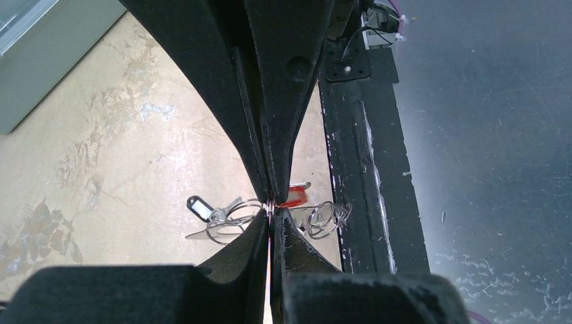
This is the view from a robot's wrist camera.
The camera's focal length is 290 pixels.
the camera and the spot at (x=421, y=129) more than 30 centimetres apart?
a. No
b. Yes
b. Yes

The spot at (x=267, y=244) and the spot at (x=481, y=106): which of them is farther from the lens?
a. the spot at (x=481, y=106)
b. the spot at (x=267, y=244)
a. the spot at (x=481, y=106)

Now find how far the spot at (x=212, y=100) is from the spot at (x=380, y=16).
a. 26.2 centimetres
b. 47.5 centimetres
b. 47.5 centimetres

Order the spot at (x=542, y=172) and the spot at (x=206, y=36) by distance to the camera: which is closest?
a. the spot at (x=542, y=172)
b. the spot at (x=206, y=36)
b. the spot at (x=206, y=36)

